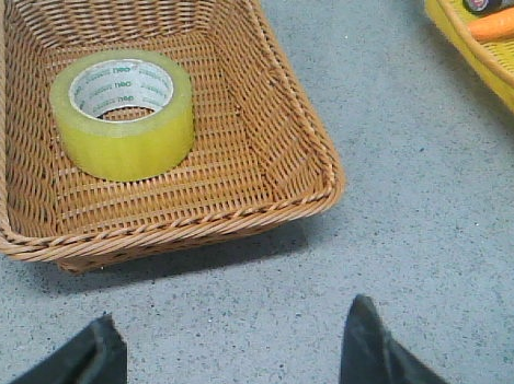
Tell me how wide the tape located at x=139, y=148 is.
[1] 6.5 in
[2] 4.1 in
2
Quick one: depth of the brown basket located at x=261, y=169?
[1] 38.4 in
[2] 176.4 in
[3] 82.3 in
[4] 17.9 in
4
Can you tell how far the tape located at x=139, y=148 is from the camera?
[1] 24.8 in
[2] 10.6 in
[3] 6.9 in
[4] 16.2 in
4
